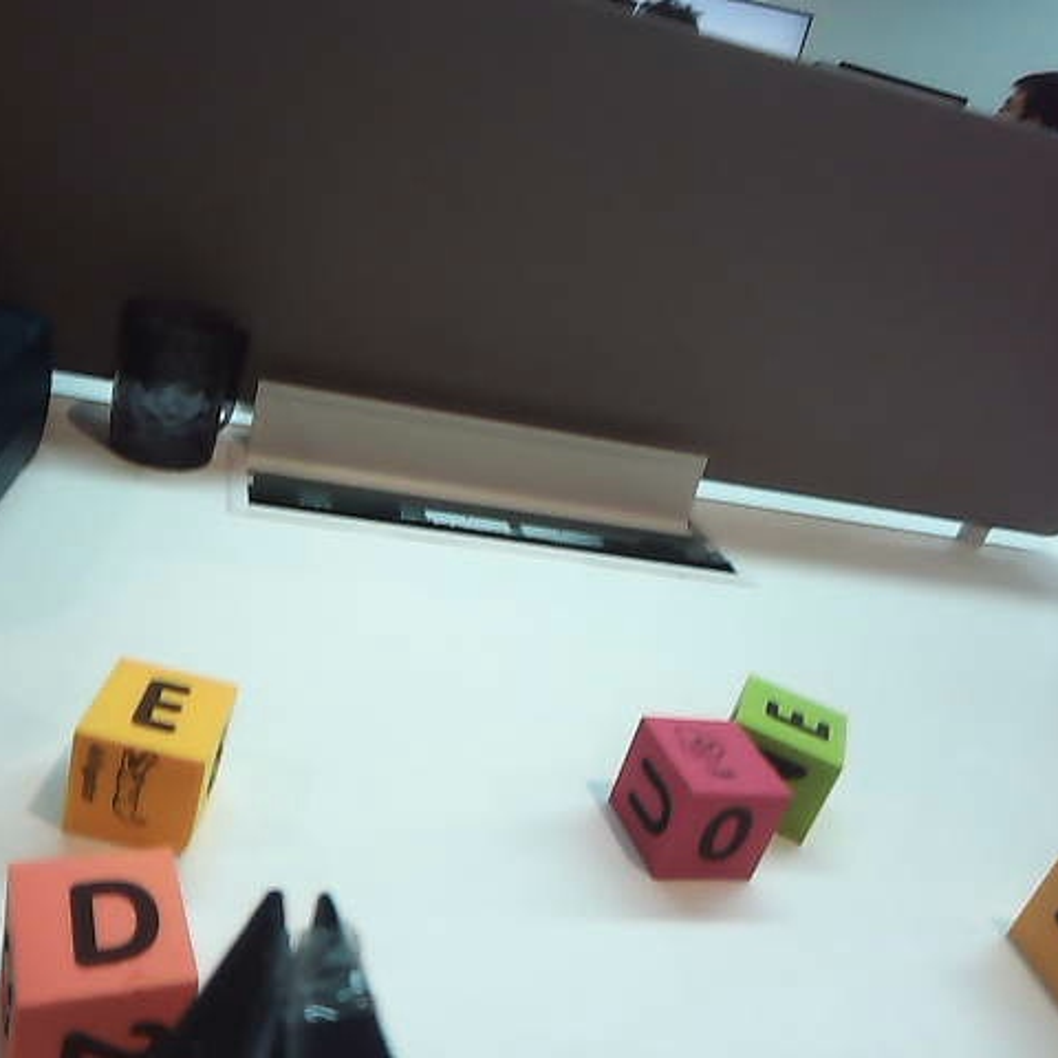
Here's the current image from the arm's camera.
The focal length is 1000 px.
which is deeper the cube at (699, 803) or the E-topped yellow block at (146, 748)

the cube

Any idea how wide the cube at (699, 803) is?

7.9 cm

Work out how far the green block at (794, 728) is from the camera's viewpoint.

48.8 cm

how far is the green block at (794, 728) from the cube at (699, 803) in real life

9.1 cm

